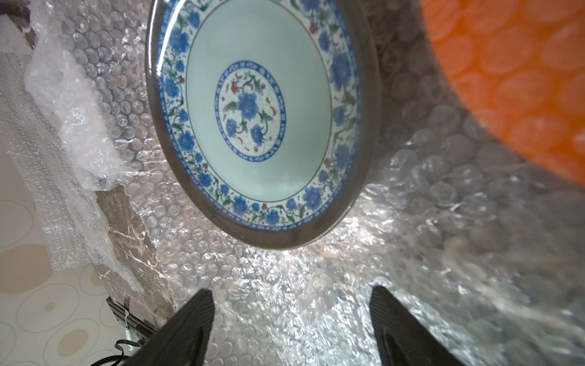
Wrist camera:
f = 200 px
Looking through the camera, the spot at pixel (488, 293) is about 0.094 m away.
Between the spot at pixel (323, 256) and the spot at pixel (243, 30), the one that comes first in depth is the spot at pixel (243, 30).
The distance from the spot at pixel (390, 244) to the spot at pixel (323, 256) is 0.044 m.
